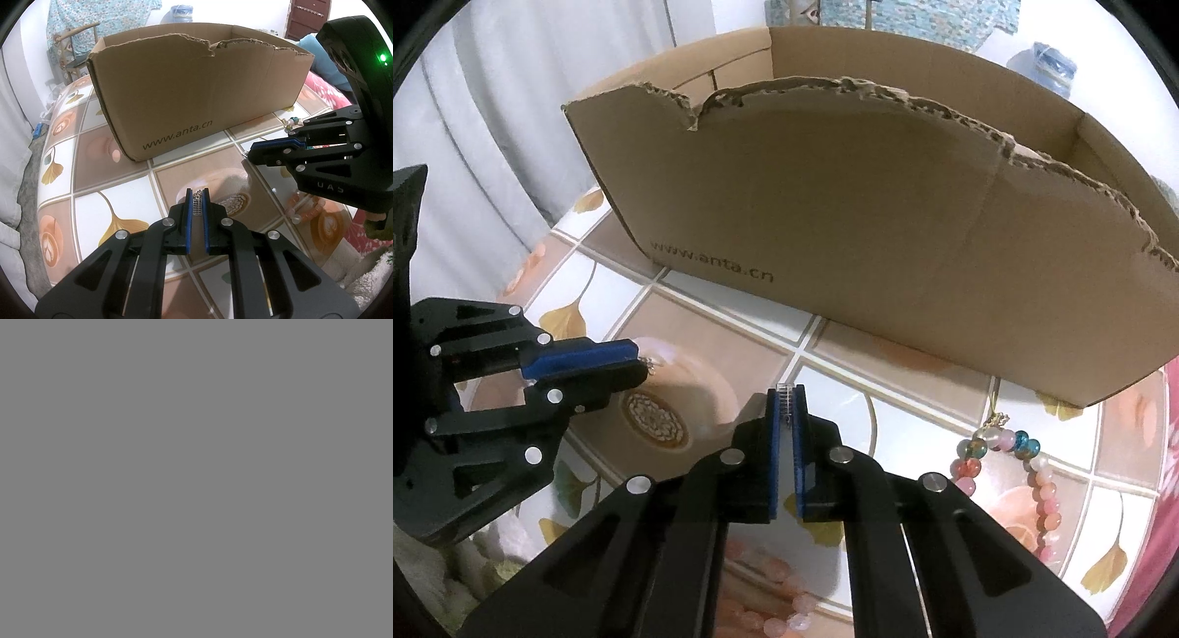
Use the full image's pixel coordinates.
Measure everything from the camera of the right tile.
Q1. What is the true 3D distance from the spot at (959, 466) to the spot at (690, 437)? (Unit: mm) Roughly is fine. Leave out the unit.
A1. 124

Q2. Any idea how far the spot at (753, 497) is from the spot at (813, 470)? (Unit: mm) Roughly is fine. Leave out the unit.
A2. 19

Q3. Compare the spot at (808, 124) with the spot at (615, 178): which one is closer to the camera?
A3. spot at (808, 124)

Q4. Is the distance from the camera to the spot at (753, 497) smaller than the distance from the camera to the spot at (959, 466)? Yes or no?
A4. Yes

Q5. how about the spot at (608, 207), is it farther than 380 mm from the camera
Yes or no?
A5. No

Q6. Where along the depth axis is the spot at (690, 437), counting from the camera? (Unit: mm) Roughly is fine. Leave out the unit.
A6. 126

